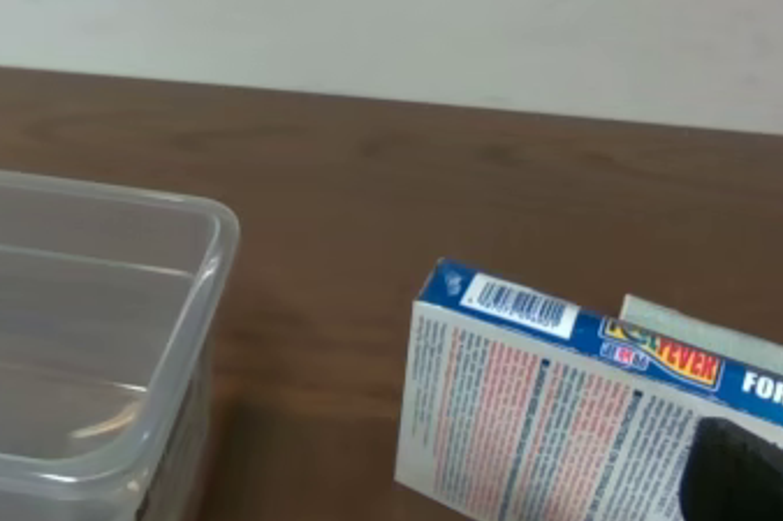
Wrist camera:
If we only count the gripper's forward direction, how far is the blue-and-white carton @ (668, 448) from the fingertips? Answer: The blue-and-white carton @ (668, 448): 9.6 centimetres.
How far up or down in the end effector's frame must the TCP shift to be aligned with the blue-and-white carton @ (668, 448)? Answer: It's 8.4 centimetres down.
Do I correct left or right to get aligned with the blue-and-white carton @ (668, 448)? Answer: Right for the blue-and-white carton @ (668, 448).
